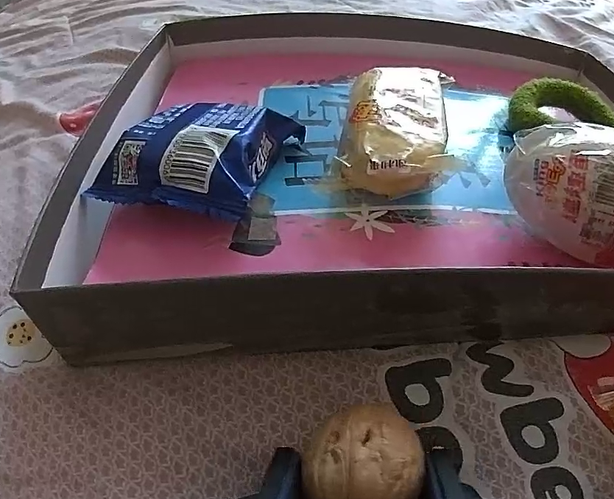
<question>how much further back is the shallow grey box at (x=374, y=311) compared to the round brown walnut at (x=363, y=477)
Answer in millimeters.</question>
<answer>32</answer>
<question>how much further back is the yellow wrapped cake at (x=396, y=131) compared to the red-and-white wrapped egg at (x=595, y=193)
Answer in millimeters.</question>
<answer>38</answer>
<question>how much further back is the spot at pixel (x=62, y=146) compared to the blue snack packet at (x=197, y=164)
Answer in millimeters.</question>
<answer>68</answer>
<question>how much further back is the spot at pixel (x=133, y=0) compared to the spot at pixel (x=250, y=263)
Answer in millimeters.</question>
<answer>267</answer>
<question>how much further back is the spot at pixel (x=39, y=342) compared to the spot at pixel (x=10, y=488)
Answer in millimeters.</question>
<answer>40</answer>
<question>how much further back is the spot at pixel (x=161, y=175) compared to the spot at pixel (x=435, y=317)
Answer in millimeters.</question>
<answer>32</answer>
